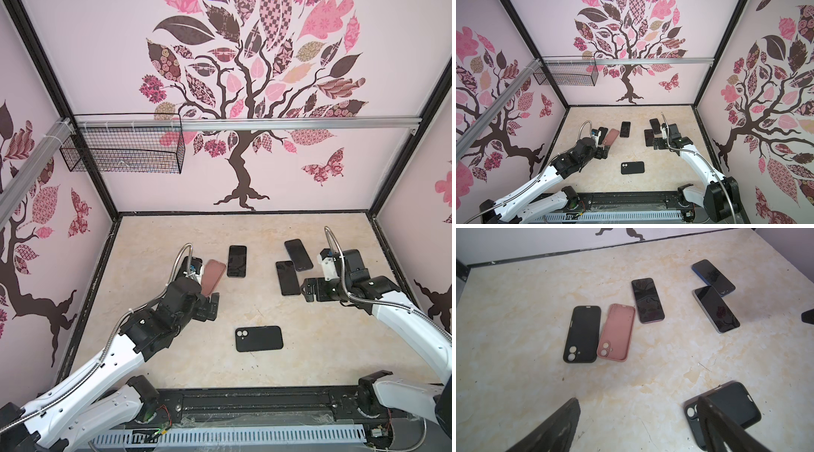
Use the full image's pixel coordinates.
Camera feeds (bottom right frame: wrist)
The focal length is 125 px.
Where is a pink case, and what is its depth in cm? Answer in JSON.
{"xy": [616, 332], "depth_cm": 32.6}
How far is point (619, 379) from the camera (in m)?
0.28
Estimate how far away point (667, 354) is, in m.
0.31
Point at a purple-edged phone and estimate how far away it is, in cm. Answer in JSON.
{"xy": [647, 301], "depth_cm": 36.5}
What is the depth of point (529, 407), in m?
0.25
